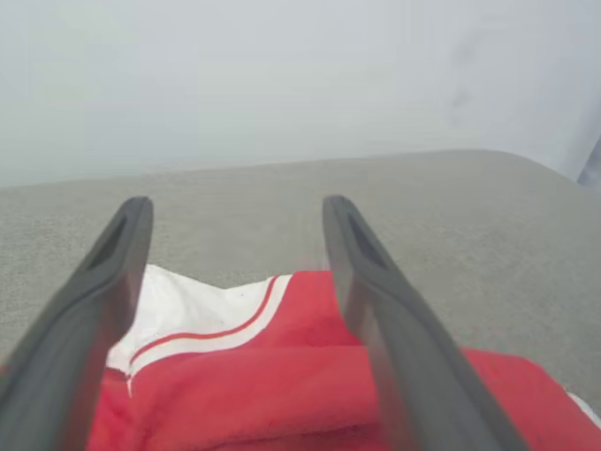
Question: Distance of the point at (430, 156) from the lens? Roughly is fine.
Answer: 23 inches

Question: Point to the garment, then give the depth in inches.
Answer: (255, 396), 8 inches

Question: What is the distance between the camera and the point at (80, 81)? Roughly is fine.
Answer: 20 inches

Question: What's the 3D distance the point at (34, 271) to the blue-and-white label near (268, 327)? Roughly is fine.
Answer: I'd need a view that shows the blue-and-white label, and this one doesn't.

